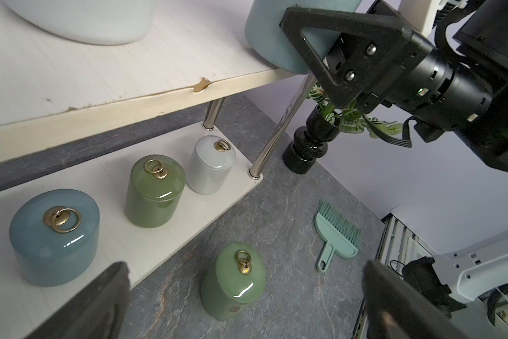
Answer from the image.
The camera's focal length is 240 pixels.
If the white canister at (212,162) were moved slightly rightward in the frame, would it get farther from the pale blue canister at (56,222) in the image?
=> Yes
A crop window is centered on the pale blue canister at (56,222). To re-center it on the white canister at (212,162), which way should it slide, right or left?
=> Right
